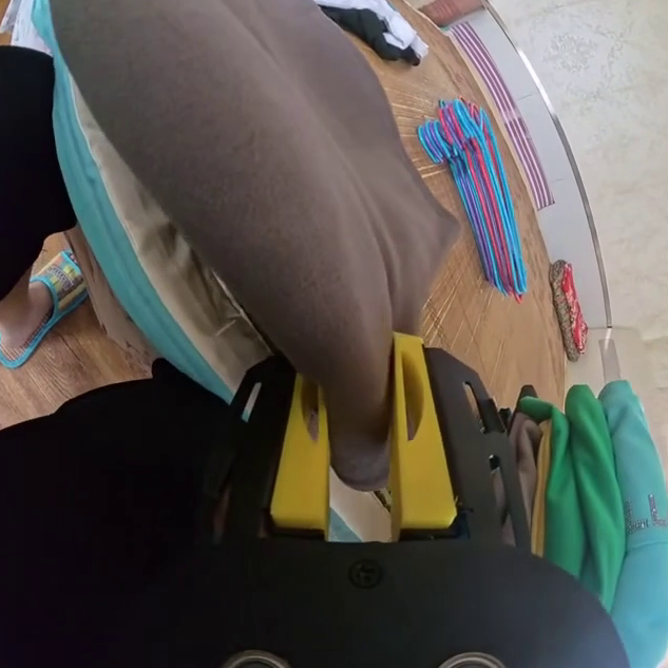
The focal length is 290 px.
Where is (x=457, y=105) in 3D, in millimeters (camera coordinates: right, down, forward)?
(169, -336, 330)

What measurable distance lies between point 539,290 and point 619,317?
49.56 inches

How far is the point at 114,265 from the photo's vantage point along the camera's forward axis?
0.447 ft

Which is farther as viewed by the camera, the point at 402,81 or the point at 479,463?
the point at 402,81

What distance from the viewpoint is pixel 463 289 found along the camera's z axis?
0.424m

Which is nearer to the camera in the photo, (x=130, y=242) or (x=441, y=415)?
(x=441, y=415)

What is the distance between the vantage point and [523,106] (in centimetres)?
125.1

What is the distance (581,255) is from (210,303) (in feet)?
7.462

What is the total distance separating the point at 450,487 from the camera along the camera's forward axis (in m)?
0.062

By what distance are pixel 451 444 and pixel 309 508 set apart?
40mm

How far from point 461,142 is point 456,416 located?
1.506 feet

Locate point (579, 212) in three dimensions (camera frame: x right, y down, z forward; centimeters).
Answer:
(156.6, -81.3, 139.6)

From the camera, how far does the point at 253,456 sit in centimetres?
7.2

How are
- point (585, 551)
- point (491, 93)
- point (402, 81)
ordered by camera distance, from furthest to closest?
1. point (491, 93)
2. point (402, 81)
3. point (585, 551)

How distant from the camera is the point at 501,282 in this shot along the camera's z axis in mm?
473

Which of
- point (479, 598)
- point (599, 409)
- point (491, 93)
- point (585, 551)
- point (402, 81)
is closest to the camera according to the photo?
point (479, 598)

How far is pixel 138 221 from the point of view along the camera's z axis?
0.421 ft

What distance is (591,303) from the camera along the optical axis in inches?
63.73

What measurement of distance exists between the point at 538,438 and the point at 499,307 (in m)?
0.385

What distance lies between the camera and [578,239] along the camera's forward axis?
1481 millimetres

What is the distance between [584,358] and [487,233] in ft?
5.948

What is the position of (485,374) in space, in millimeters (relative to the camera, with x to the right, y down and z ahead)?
(251, 66, 444)

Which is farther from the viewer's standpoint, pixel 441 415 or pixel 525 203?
pixel 525 203
